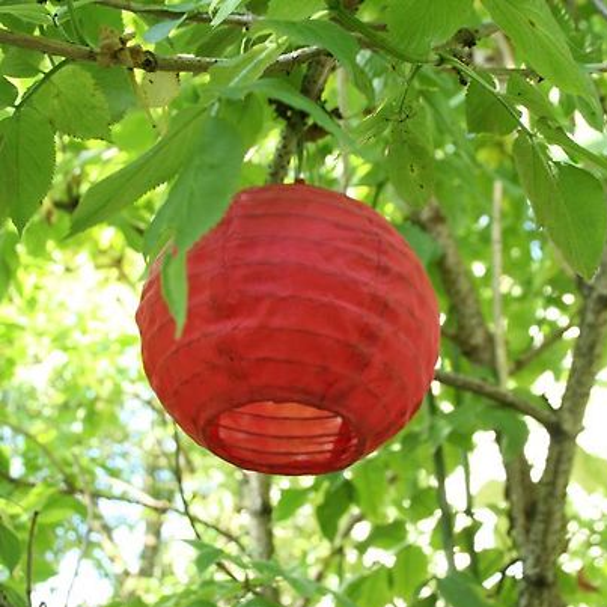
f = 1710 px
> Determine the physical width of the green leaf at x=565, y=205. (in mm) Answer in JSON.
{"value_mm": 50}
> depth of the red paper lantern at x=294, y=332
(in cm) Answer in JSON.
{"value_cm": 102.7}
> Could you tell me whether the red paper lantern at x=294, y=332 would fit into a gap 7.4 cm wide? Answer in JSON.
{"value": false}
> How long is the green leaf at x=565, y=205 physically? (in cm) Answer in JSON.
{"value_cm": 10.2}
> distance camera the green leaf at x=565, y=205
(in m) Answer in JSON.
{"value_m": 1.169}
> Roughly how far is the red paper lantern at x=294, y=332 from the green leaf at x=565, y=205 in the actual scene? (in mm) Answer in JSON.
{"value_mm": 246}
